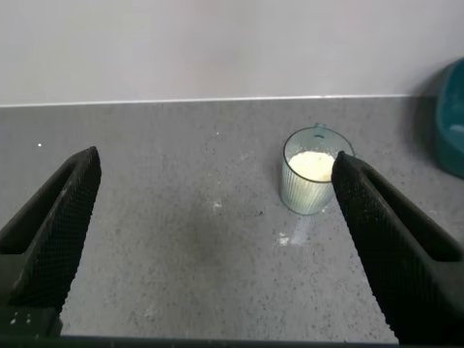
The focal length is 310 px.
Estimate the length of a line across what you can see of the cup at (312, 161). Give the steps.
True size ≈ 12.4 cm
Edges: (289, 208), (329, 129)
Size in pixels = √((329 - 289)² + (208 - 129)²) = 89 px
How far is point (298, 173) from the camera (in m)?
0.390
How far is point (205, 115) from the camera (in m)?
0.594
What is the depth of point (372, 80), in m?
0.536
